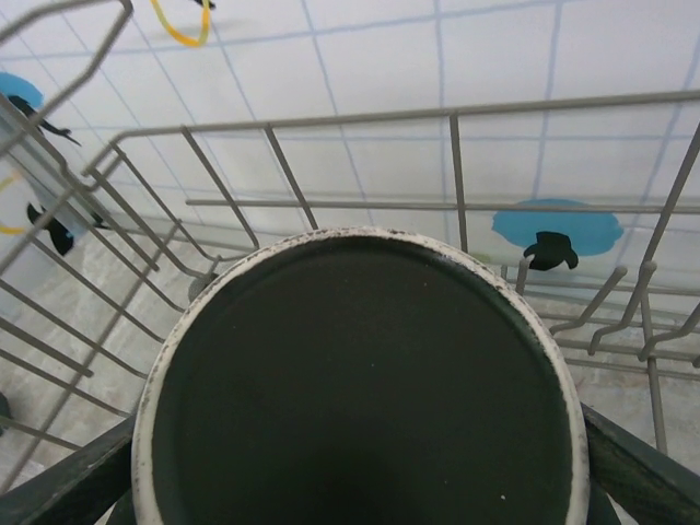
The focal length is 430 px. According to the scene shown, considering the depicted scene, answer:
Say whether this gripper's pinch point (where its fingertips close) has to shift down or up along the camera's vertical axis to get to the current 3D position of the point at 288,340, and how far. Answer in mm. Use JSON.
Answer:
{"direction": "up", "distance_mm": 20}

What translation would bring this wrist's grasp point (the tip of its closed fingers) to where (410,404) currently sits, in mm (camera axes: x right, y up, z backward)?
(8, 9, 17)

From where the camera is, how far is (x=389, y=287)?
89mm

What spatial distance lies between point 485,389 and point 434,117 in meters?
0.241

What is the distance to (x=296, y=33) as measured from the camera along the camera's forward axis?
274 mm

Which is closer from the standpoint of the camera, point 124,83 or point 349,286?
point 349,286

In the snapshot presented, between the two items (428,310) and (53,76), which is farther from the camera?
(53,76)

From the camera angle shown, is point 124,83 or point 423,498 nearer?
point 423,498

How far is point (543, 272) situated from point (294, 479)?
32.2 centimetres

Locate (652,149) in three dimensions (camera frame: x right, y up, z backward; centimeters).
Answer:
(17.5, 6.7, -24.8)

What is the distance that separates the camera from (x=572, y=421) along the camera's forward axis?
77mm

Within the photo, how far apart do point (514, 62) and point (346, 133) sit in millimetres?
130

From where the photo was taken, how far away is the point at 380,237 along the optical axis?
9.2cm

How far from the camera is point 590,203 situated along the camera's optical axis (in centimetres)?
29.3

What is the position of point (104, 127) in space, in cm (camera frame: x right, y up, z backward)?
(-25.5, 13.9, -43.3)

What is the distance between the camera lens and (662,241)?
292 millimetres

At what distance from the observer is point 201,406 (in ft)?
0.249

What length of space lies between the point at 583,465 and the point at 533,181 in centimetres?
25.6

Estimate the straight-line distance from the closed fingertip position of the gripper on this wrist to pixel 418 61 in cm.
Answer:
23.1

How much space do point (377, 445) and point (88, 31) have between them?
1.324ft

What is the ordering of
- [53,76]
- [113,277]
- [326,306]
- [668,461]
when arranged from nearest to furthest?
[668,461], [326,306], [53,76], [113,277]

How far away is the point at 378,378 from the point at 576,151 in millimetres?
249

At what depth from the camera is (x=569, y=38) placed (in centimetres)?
22.0

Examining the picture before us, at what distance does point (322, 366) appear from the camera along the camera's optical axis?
0.081 meters

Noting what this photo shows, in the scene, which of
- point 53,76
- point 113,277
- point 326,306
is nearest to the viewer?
point 326,306

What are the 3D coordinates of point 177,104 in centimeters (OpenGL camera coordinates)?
(-15.2, 13.7, -36.7)

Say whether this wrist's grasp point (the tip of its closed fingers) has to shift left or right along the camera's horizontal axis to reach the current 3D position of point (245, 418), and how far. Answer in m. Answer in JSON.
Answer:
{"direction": "left", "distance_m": 0.021}
